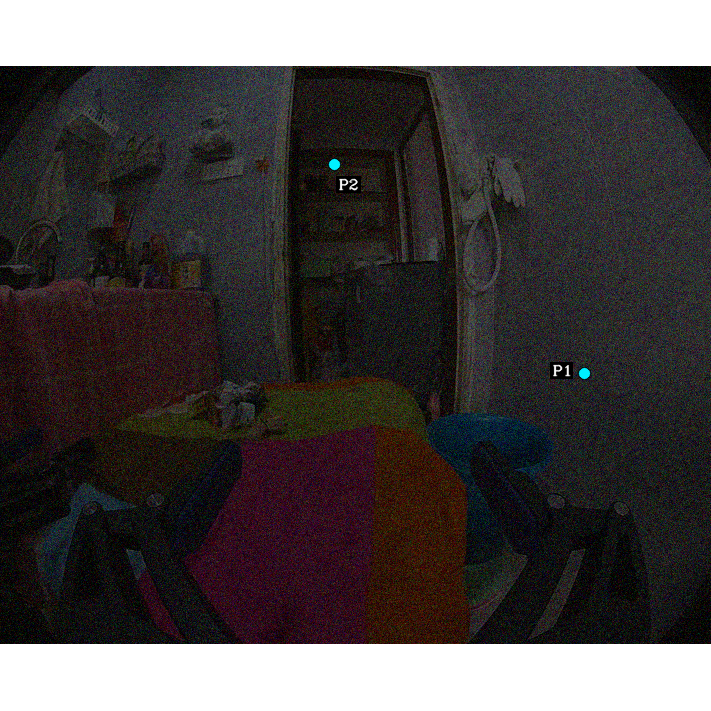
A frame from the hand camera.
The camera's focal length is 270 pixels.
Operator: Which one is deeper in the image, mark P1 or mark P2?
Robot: mark P2
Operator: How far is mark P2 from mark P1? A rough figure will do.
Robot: 8 feet
